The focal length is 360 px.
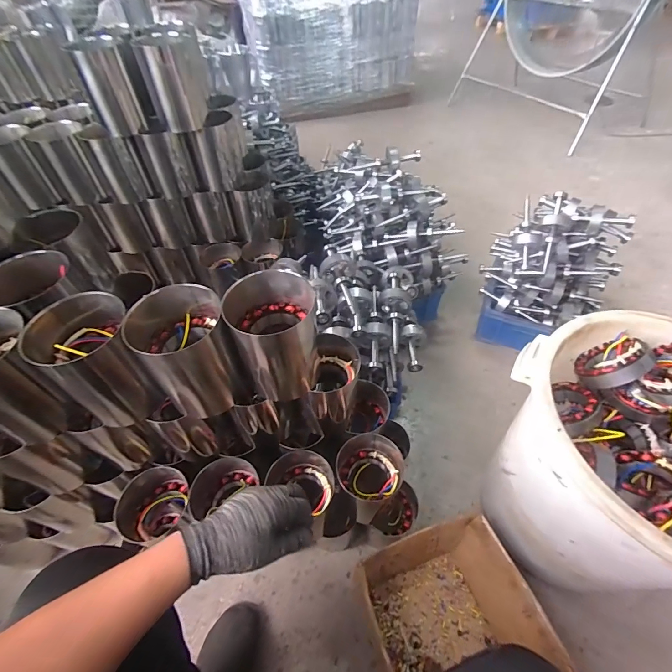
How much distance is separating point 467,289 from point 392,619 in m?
0.98

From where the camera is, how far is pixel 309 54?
2.17m

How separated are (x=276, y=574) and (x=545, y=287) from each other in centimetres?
99.1

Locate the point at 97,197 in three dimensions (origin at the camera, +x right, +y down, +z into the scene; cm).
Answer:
(-63.5, -36.9, 96.8)

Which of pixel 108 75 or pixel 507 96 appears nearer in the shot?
pixel 108 75

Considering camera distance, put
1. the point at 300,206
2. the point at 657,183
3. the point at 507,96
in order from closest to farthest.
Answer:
the point at 300,206 < the point at 657,183 < the point at 507,96

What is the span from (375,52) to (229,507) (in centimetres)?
266.5

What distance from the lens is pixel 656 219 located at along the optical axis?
5.012ft

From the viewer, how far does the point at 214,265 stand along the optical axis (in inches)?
42.75

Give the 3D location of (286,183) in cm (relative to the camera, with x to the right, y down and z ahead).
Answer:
(-18.3, -56.5, 134.5)

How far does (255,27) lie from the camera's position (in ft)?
6.54

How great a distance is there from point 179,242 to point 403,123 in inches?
76.57

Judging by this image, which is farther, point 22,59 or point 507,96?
point 507,96

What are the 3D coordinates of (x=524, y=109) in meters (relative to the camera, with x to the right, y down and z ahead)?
(1.109, -1.338, 2.143)

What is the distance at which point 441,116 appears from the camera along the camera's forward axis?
2.33m

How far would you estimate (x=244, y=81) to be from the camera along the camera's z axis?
1.38 m

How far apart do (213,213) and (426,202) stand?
1.974ft

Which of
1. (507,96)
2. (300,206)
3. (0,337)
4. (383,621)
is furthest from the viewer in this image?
(507,96)

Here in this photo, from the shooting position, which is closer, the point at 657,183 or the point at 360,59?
the point at 657,183

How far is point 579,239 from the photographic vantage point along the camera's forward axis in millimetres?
1017

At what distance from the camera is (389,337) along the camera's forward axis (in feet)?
2.58

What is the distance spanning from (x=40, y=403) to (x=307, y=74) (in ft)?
8.09

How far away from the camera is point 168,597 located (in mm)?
379
